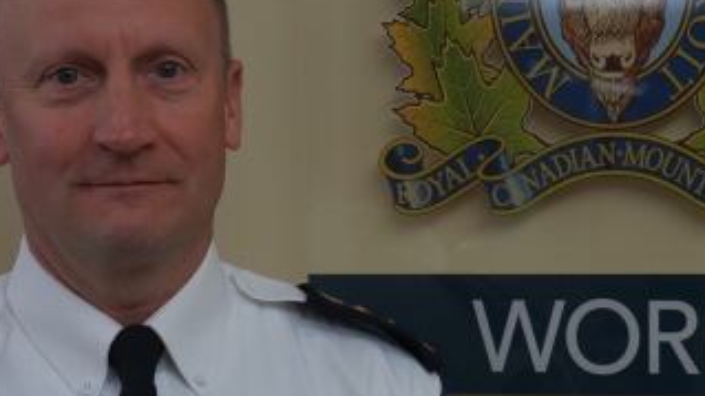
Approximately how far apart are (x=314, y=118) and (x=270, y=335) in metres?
0.55

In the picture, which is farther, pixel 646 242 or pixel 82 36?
pixel 646 242

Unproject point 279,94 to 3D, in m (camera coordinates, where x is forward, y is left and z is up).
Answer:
(2.01, 0.10, 0.14)

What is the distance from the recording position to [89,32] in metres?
1.30

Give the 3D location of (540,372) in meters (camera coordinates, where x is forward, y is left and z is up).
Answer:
(1.85, -0.23, -0.22)

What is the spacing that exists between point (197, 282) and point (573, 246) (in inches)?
23.9

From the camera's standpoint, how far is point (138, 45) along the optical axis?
1.31 m

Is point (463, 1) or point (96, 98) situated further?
point (463, 1)

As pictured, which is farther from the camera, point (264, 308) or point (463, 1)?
point (463, 1)

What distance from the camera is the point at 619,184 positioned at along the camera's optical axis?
182 centimetres

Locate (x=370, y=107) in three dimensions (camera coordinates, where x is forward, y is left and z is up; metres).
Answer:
(1.94, -0.02, 0.12)

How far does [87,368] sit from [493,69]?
72cm

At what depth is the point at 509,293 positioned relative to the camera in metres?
1.86

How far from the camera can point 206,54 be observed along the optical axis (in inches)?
53.0

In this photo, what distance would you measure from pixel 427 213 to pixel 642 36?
0.35 meters

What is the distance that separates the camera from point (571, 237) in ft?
6.03

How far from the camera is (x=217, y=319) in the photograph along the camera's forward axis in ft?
4.63

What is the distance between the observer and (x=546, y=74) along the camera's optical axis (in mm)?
1828

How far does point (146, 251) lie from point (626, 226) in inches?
28.6

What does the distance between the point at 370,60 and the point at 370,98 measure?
5 centimetres

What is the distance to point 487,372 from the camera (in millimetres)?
1874
